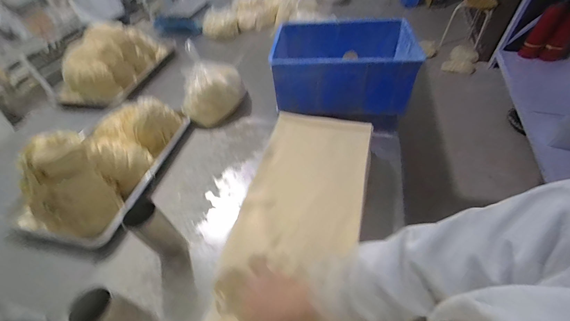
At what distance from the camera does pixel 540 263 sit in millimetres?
209

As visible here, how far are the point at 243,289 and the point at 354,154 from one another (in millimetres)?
487

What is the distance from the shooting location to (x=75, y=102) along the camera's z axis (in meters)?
1.18

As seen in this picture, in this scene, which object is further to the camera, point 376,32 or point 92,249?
point 376,32

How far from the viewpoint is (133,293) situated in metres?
0.64

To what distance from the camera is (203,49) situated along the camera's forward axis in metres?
1.66

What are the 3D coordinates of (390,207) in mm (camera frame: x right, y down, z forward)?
(295, 133, 732)

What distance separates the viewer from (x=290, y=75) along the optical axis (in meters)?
0.95

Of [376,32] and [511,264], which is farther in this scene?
[376,32]

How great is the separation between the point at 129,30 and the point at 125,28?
0.03 meters

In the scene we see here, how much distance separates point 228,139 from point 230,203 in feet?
0.94

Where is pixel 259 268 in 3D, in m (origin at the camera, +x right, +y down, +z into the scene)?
(-0.051, 0.217, 0.525)

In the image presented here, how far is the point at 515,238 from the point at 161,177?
2.948ft

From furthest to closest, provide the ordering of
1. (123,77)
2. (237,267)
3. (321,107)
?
(123,77) > (321,107) > (237,267)

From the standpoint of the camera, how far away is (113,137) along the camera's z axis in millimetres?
911

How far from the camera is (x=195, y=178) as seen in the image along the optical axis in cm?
87.2

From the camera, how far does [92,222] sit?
740 millimetres

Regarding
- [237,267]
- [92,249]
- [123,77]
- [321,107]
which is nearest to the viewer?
[237,267]

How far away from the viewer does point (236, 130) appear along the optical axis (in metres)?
1.02

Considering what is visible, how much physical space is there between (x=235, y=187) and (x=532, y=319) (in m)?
0.74

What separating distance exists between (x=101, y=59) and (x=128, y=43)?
0.15 m

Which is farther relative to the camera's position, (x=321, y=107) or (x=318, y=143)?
(x=321, y=107)

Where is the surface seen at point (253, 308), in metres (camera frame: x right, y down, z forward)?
(-0.054, 0.256, 0.451)
